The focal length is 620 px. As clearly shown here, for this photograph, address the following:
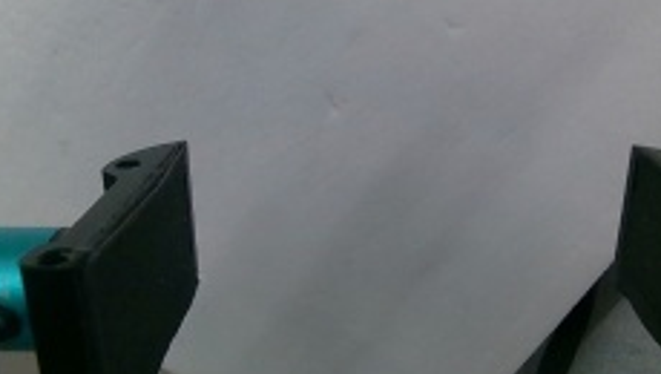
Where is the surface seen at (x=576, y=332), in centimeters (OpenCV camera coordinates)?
(7.0, 4.1, 17.7)

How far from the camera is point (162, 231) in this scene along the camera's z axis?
0.09 m

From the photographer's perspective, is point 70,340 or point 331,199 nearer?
point 70,340

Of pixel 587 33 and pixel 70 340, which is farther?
pixel 587 33

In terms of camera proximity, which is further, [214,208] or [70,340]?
[214,208]

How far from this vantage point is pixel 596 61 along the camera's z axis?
15.1 cm

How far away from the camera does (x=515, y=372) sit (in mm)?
183

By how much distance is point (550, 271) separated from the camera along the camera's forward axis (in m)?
0.17

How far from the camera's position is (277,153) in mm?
162

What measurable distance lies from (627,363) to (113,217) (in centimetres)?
15.0

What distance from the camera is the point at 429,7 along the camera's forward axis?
0.15 m

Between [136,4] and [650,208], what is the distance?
0.12 m

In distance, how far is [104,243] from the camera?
2.79 inches

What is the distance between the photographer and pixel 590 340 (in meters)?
0.17

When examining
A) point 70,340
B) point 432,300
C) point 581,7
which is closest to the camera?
point 70,340

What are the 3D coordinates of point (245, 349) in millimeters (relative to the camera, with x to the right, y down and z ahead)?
(-23, 45, 175)

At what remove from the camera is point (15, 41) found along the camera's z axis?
6.24 inches

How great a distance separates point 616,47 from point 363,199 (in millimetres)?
74

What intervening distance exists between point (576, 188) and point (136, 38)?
119 mm

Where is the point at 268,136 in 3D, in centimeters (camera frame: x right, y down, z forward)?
(-1.6, -1.3, 16.1)

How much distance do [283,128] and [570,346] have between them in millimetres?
103

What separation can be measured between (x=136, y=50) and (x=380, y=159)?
0.224ft

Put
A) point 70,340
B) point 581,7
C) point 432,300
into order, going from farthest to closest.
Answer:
point 432,300 → point 581,7 → point 70,340
